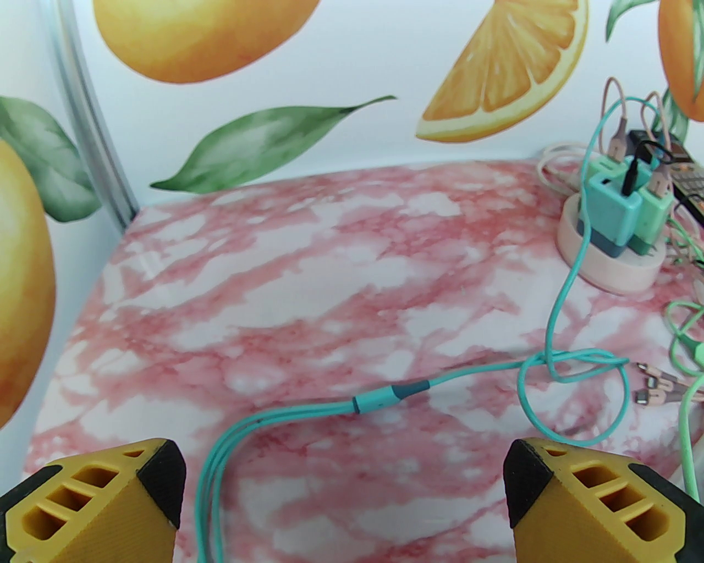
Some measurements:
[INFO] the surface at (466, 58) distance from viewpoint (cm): 33
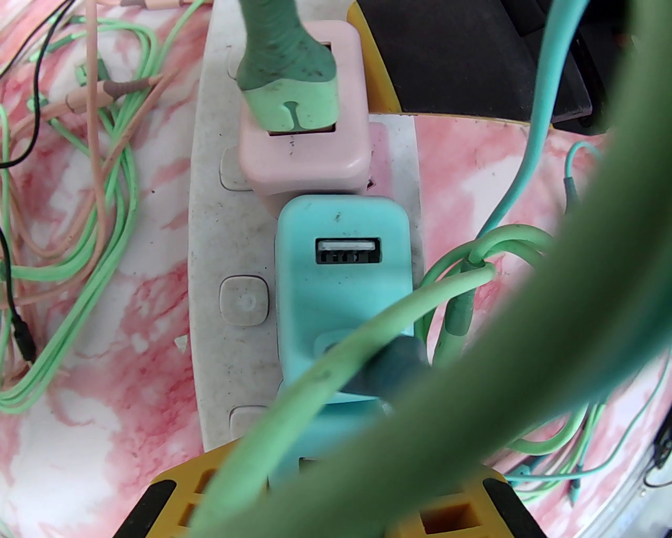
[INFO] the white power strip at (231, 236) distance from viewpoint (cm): 11
